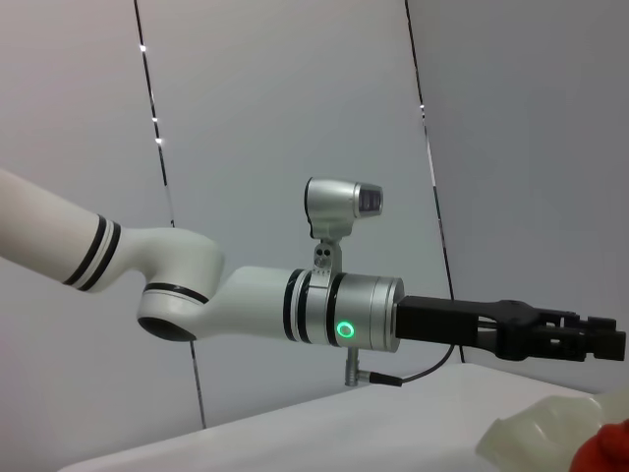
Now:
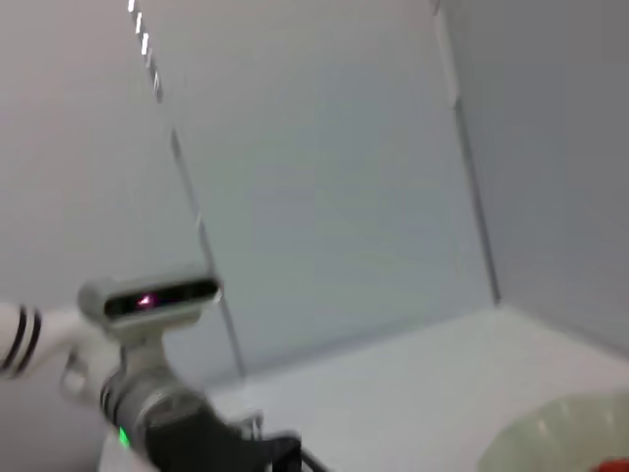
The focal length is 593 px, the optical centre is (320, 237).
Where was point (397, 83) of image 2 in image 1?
[376, 141]
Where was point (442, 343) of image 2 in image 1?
[414, 388]
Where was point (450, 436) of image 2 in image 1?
[434, 451]
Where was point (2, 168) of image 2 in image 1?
out of view
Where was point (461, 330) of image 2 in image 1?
[431, 378]
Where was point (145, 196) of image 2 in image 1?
[128, 221]
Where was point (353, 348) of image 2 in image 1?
[323, 394]
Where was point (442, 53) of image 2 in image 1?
[417, 119]
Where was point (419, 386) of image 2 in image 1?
[396, 418]
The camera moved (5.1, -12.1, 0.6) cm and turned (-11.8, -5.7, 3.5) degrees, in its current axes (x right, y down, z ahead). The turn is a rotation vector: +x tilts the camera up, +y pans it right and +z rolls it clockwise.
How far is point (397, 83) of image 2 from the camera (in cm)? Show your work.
Match in image 1: (376, 141)
Lens distortion: small
Corrected for the turn = (376, 141) rotated by (11.8, 5.7, -3.5) degrees = (431, 1)
Disparity in y = 1 − 83 = -82 px
Pixels from centre = 1 − 237 = -236 px
Depth = (focal length × move down − pixels from centre × move ahead) ÷ disparity = (593 × (-12.1) − (-236) × 0.6) ÷ (-82) = (-7175.3 − (-141.6)) ÷ (-82) = -7033.7 ÷ (-82) = 85.8 cm
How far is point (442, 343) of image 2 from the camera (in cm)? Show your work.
Match in image 1: (414, 388)
Lens distortion: small
Corrected for the turn = (414, 388) rotated by (11.8, 5.7, -3.5) degrees = (477, 257)
Disparity in y = 257 − 343 = -86 px
Pixels from centre = 257 − 237 = 20 px
Depth = (focal length × move down − pixels from centre × move ahead) ÷ disparity = (593 × (-12.1) − 20 × 0.6) ÷ (-86) = (-7175.3 − 12) ÷ (-86) = -7187.3 ÷ (-86) = 83.6 cm
